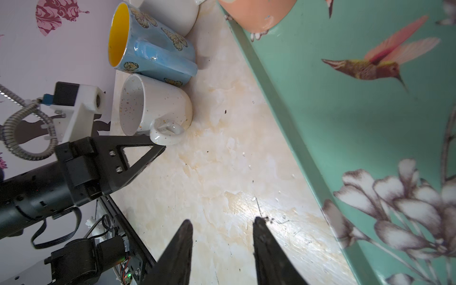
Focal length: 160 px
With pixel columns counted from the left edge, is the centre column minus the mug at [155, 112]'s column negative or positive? positive
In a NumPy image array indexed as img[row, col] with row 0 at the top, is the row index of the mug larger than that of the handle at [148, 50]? yes
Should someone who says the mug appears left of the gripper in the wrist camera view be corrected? no
